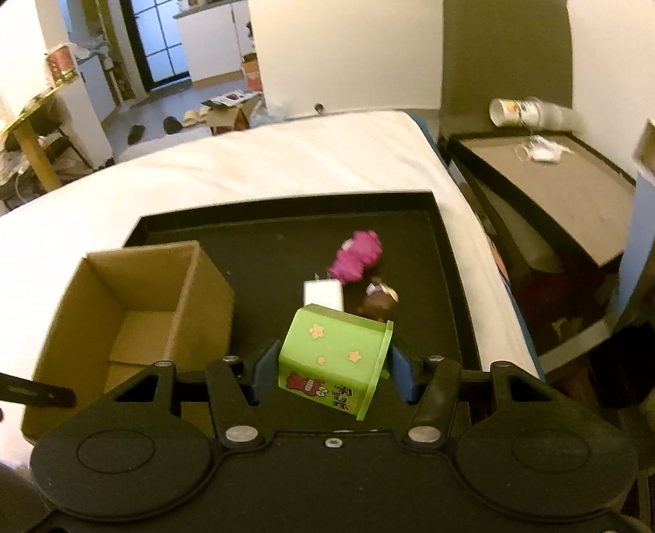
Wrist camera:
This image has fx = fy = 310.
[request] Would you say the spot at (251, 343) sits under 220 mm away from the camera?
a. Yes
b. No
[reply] b
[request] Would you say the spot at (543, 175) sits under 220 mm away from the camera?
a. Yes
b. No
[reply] b
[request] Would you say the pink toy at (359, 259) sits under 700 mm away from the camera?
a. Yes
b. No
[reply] a
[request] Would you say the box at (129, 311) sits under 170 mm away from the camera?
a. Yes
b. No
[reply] b
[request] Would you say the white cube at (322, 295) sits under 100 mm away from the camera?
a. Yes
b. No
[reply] b
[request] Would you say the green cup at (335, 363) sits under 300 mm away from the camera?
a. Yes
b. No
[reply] a
